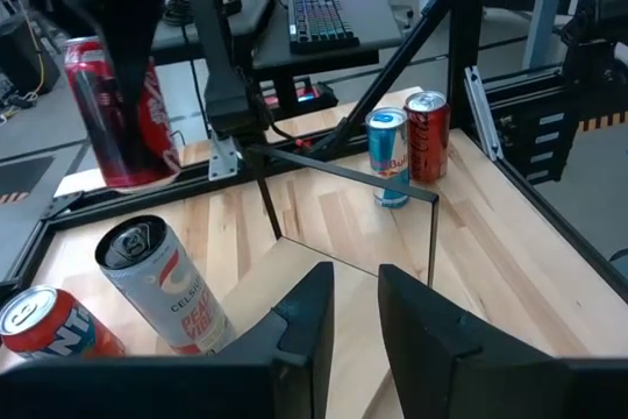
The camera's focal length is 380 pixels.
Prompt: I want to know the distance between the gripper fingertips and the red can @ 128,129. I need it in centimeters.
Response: ~26.8 centimeters

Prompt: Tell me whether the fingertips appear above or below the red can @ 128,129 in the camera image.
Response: below

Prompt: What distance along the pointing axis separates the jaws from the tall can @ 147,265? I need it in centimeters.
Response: ~14.1 centimeters

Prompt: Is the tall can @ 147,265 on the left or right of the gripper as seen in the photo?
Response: left

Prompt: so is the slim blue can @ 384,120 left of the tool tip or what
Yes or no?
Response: no

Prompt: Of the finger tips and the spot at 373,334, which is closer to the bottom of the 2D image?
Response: the spot at 373,334

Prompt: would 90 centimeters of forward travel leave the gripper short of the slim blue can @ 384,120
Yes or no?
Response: no

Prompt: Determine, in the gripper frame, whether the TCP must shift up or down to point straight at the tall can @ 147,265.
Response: down

